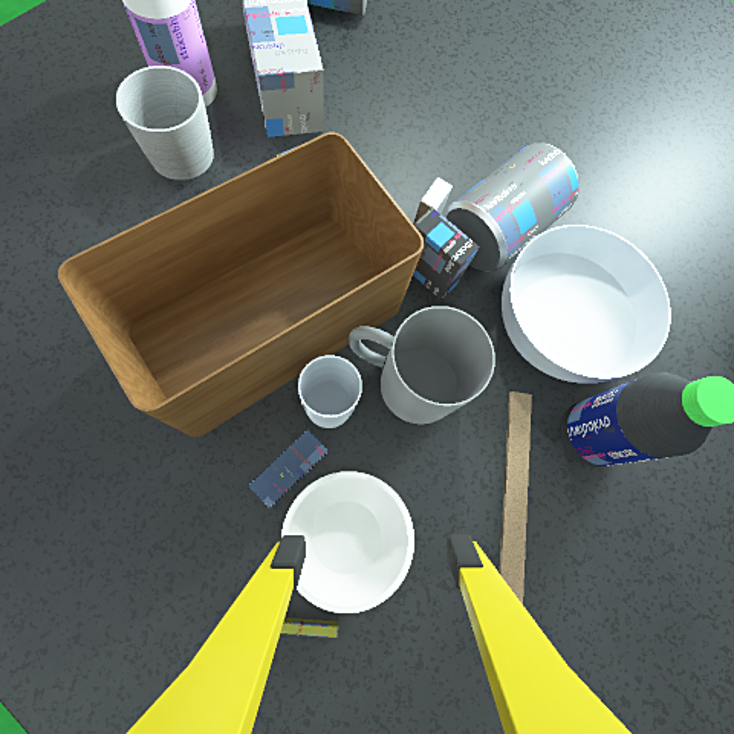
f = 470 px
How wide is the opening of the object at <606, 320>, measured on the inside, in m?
0.145
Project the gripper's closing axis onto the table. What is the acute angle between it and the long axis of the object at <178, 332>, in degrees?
35
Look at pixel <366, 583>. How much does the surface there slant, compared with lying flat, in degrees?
55
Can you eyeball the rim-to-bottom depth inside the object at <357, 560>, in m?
0.030
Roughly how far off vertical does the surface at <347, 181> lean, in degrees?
0
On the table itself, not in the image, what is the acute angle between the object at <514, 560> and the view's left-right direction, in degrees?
82
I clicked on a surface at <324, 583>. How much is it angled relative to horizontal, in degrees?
55
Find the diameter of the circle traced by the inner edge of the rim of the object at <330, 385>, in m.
0.044
